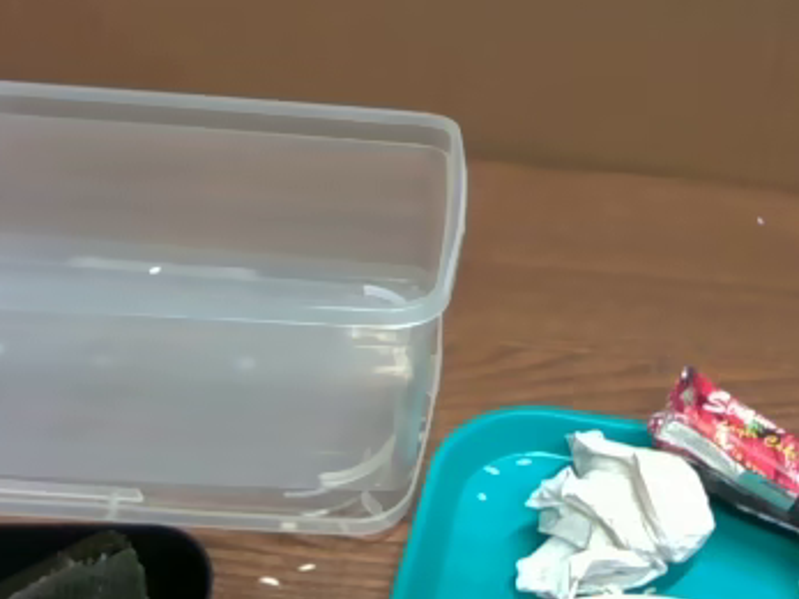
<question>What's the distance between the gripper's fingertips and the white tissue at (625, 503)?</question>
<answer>192 millimetres</answer>
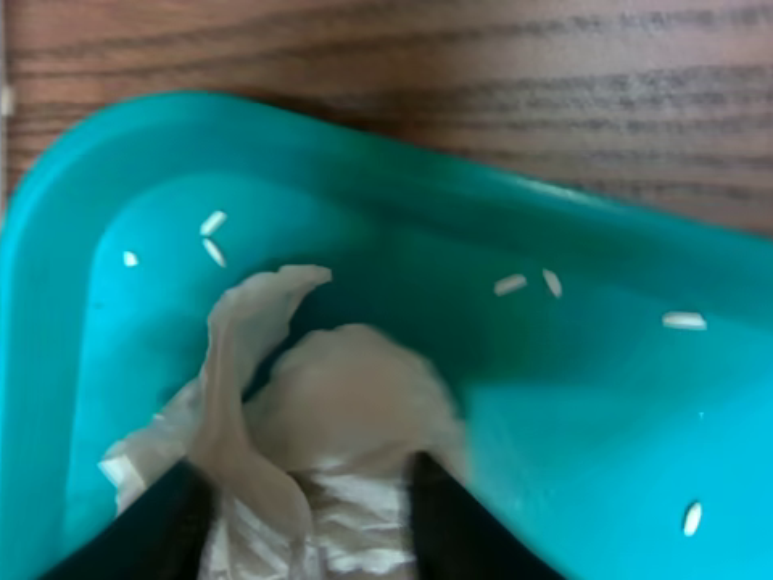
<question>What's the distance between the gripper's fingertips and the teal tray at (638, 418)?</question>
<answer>68 millimetres</answer>
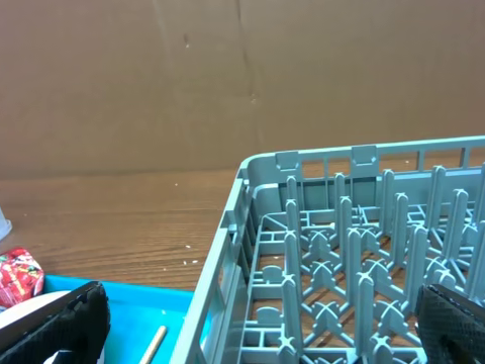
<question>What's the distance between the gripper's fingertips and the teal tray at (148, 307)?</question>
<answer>291 millimetres</answer>
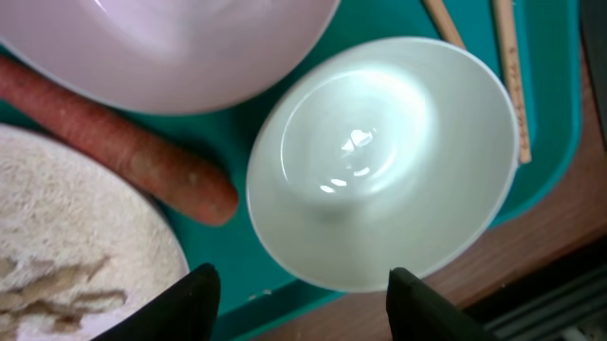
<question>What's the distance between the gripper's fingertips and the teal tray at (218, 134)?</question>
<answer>94 millimetres</answer>
